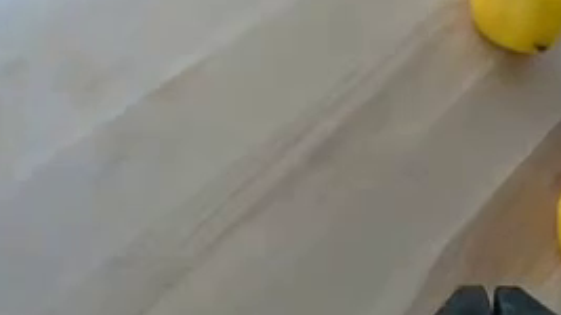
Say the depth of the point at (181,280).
About 26.8 cm
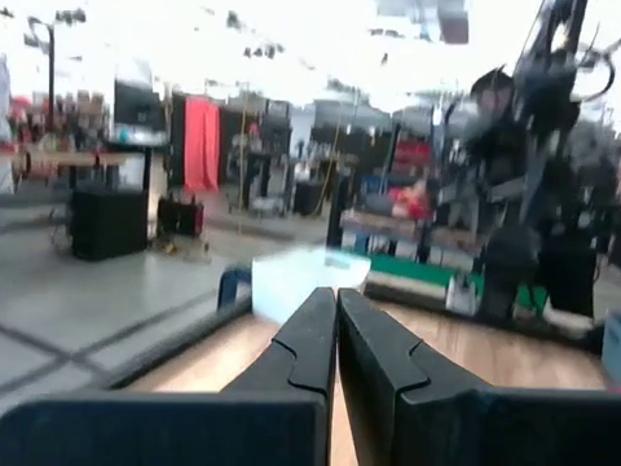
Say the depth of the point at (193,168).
About 519.5 cm
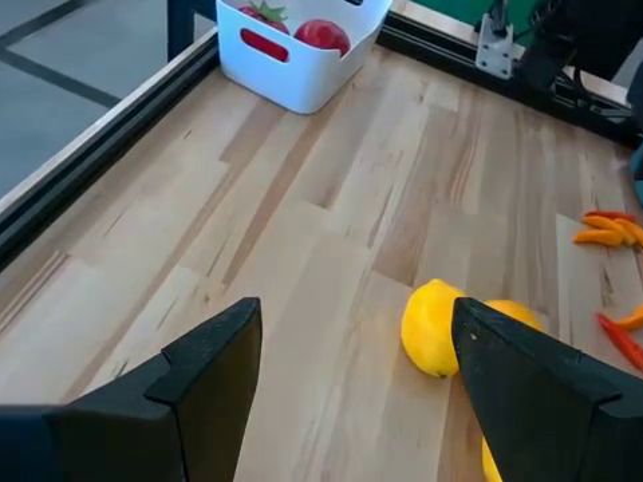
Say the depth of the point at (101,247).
About 31.8 cm
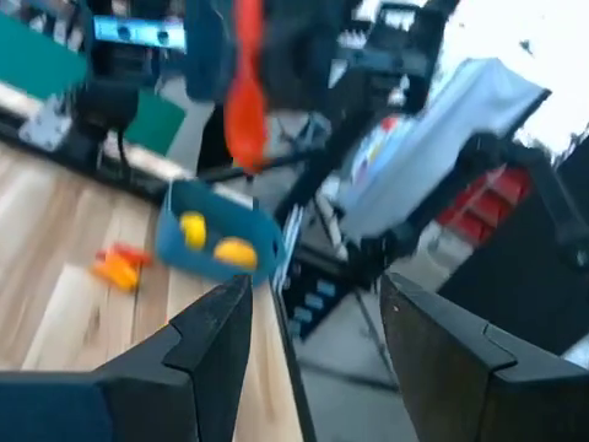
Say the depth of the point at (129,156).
About 71.8 cm
